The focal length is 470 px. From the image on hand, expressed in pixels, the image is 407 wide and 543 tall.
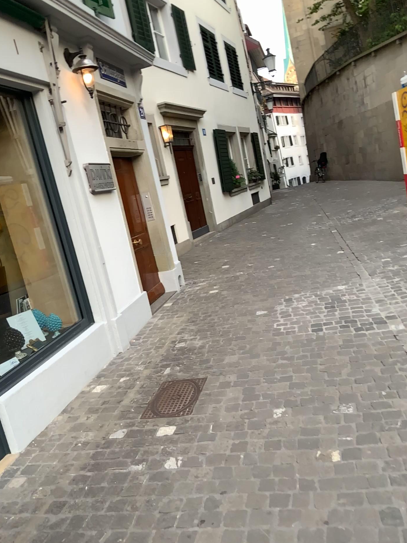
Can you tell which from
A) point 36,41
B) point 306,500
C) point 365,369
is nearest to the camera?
point 306,500

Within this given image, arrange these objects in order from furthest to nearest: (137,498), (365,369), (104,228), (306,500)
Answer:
1. (104,228)
2. (365,369)
3. (137,498)
4. (306,500)

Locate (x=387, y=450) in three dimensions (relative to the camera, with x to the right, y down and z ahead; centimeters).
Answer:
(88, 86, 224)

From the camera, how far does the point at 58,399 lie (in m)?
3.39

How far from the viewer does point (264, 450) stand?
2.43m

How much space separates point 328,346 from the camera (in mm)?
3549

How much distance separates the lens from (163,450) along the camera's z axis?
2.61m

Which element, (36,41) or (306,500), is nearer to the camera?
(306,500)

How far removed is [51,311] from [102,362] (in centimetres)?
69

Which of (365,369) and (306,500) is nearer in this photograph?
(306,500)

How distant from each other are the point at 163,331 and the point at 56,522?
2575mm

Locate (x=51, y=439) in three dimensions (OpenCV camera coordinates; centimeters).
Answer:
(-97, 107, 299)

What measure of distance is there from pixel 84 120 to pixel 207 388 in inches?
109

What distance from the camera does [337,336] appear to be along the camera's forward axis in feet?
12.2

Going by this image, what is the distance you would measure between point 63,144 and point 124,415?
94.6 inches

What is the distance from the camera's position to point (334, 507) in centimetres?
196

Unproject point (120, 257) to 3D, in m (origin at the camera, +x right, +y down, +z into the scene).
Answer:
(-0.85, -0.15, 4.78)

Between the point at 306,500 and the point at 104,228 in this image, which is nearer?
the point at 306,500

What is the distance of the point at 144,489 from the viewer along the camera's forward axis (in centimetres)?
230

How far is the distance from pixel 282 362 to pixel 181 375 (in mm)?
772

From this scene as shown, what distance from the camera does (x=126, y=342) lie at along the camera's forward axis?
4.50 m

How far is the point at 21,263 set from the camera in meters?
4.36

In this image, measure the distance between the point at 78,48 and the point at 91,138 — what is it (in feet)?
3.03
